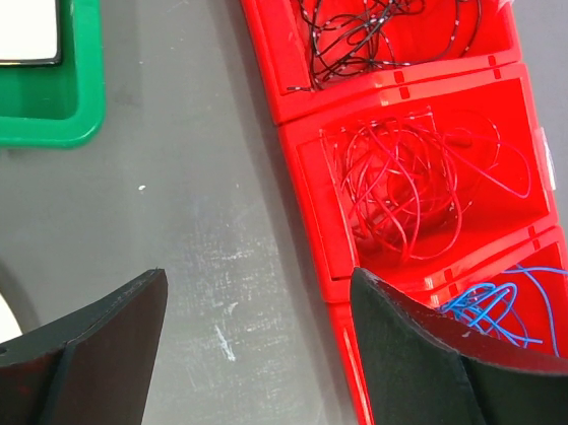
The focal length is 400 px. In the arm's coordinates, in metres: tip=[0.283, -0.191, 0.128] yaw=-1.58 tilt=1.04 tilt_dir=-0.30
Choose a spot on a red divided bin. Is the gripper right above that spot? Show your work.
Red divided bin: at (418, 37)
Going straight down, the gripper lands at: (181, 274)
Gap right in the image ~ 0.178 m
Gap up in the image ~ 0.186 m
Image right, in the arm's axes = (cos(yaw), sin(yaw)) = (cos(-1.58), sin(-1.58)) = (-0.009, -1.000)
Image up, in the arm's axes = (-sin(yaw), cos(yaw)) = (1.000, -0.009)
Move = gap right * image right + gap up * image up = 0.178 * (-0.009, -1.000) + 0.186 * (1.000, -0.009) = (0.184, -0.180) m
Target = tip + move = (0.283, -0.191) + (0.184, -0.180) = (0.467, -0.371) m
Length of the move = sqrt(0.184**2 + (-0.180)**2) = 0.257 m
Lined up (within 0.02 m)? 0.257 >= 0.02, so no
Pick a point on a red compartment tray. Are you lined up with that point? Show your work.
Red compartment tray: at (499, 221)
Going straight down, the gripper lands at: (181, 274)
Gap right in the image ~ 0.229 m
Gap up in the image ~ 0.038 m
Image right, in the arm's axes = (cos(yaw), sin(yaw)) = (cos(-1.58), sin(-1.58)) = (-0.009, -1.000)
Image up, in the arm's axes = (-sin(yaw), cos(yaw)) = (1.000, -0.009)
Move = gap right * image right + gap up * image up = 0.229 * (-0.009, -1.000) + 0.038 * (1.000, -0.009) = (0.036, -0.229) m
Target = tip + move = (0.283, -0.191) + (0.036, -0.229) = (0.319, -0.420) m
Length of the move = sqrt(0.036**2 + (-0.229)**2) = 0.232 m
Lined up (within 0.02 m)? 0.232 >= 0.02, so no
